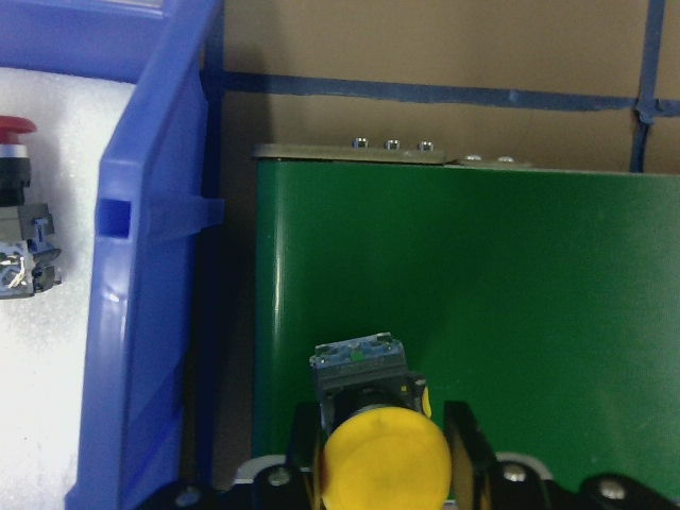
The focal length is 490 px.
Question: ok so point (232, 130) and point (18, 152), which one is further away from the camera in this shot
Answer: Point (232, 130).

Question: From this vantage point, how far off is point (131, 201)?
Answer: 0.136 m.

Question: Any idea how far point (131, 201) is from point (477, 215)?
Answer: 0.138 m.

